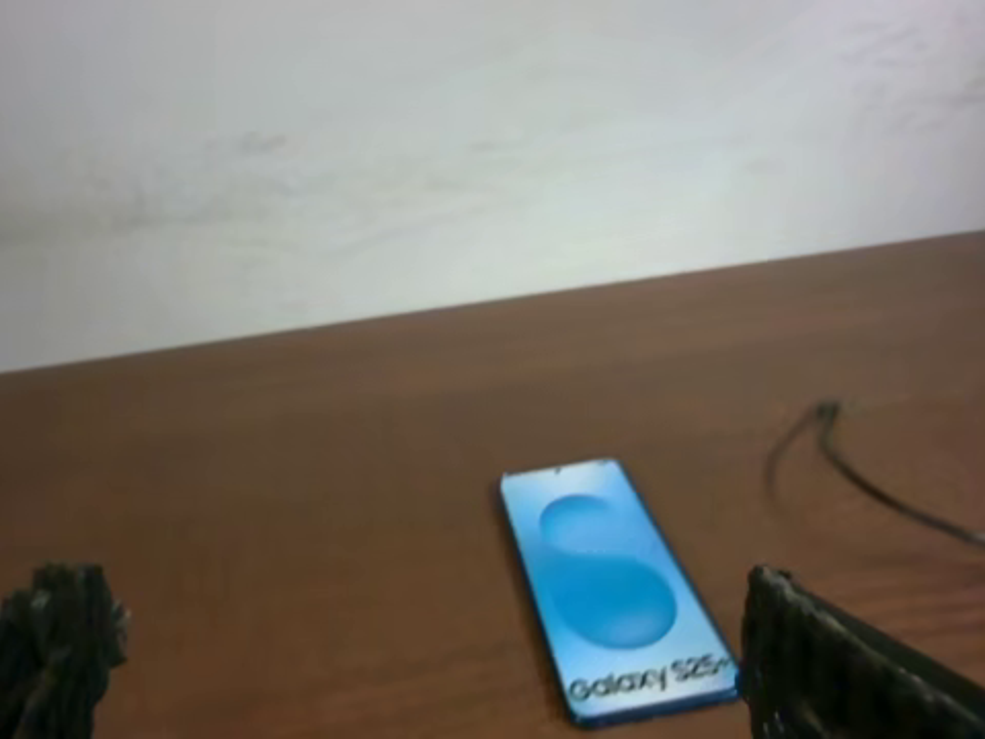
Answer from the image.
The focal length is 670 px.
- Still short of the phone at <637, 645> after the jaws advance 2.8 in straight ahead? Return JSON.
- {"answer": true}
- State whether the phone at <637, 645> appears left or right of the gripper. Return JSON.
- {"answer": "right"}
